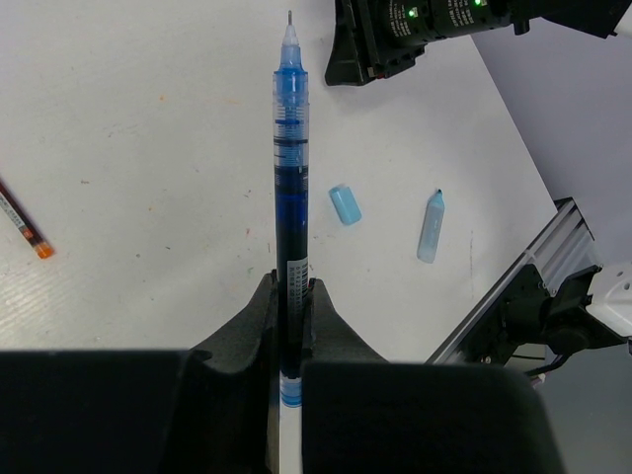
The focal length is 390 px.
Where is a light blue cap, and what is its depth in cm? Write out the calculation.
Location: (341, 195)
Edge pixels: (337, 186), (353, 223)
Size in the image = √((353 − 337)² + (223 − 186)²) = 40 px
Physical size ≈ 4.6 cm
Depth = focal length × physical size ÷ size in the image = 390 × 4.6 ÷ 40 = 44.8 cm
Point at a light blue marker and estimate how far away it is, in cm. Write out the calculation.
Location: (427, 251)
Edge pixels: (424, 261), (439, 189)
Size in the image = √((439 − 424)² + (261 − 189)²) = 74 px
Physical size ≈ 10.1 cm
Depth = focal length × physical size ÷ size in the image = 390 × 10.1 ÷ 74 = 53.2 cm
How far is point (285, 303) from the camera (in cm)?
11.9
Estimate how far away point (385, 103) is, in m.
0.505
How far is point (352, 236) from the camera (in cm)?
44.8
